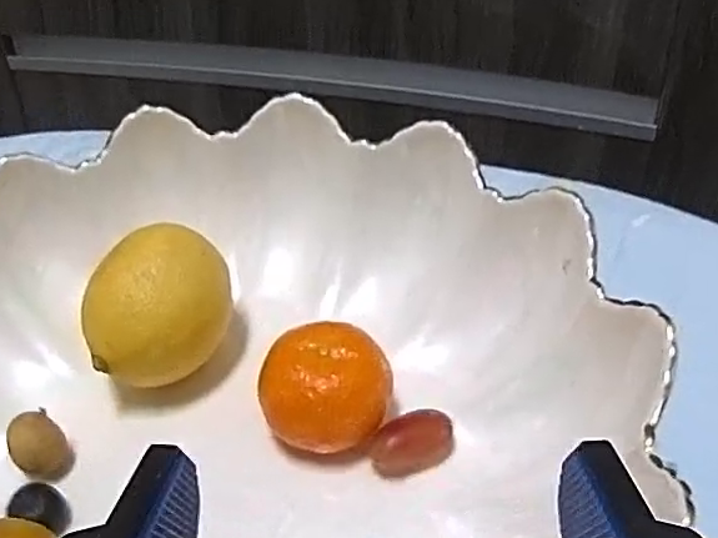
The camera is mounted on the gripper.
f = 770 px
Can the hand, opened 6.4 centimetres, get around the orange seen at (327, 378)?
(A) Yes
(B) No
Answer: A
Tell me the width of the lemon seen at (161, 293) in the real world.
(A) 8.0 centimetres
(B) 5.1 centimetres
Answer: B
